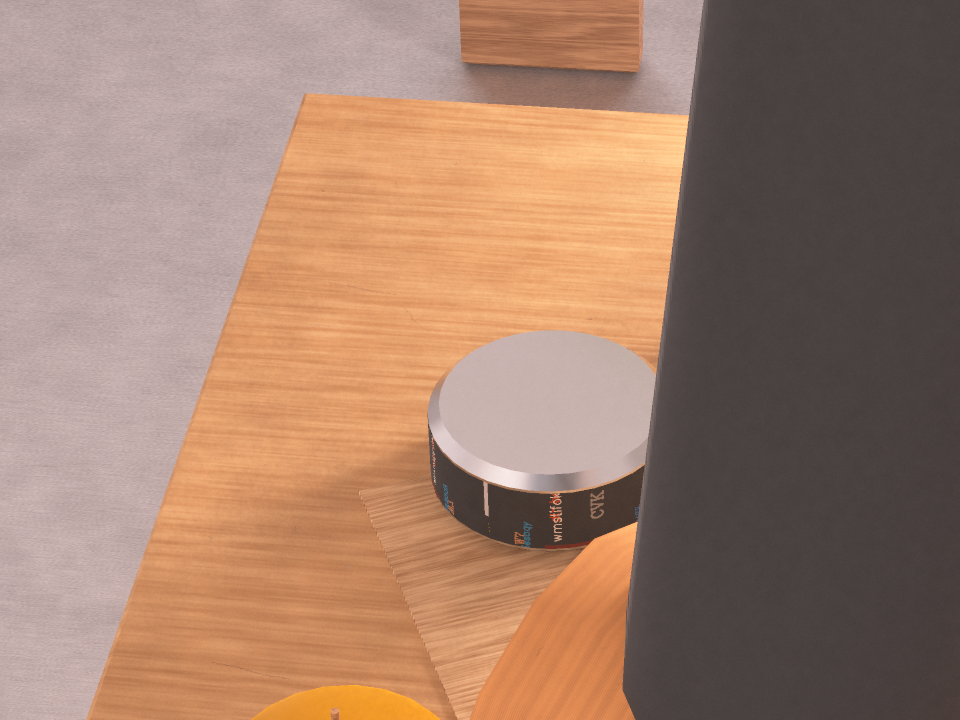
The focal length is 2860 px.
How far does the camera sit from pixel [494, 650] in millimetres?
Approximately 938 mm.
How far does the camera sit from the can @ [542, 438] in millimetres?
Approximately 966 mm.
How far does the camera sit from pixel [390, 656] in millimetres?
Approximately 939 mm.
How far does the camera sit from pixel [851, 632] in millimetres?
Approximately 570 mm.
